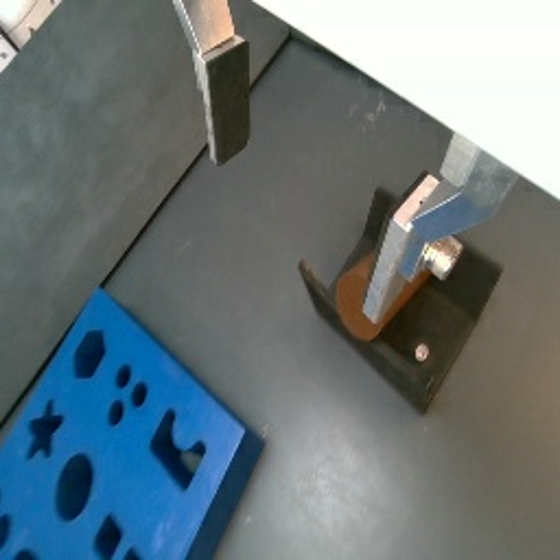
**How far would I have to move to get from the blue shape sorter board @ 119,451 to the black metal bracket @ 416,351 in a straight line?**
27.3 centimeters

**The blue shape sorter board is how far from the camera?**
31.0 centimeters

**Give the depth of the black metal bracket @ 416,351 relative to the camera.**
29.2 centimeters

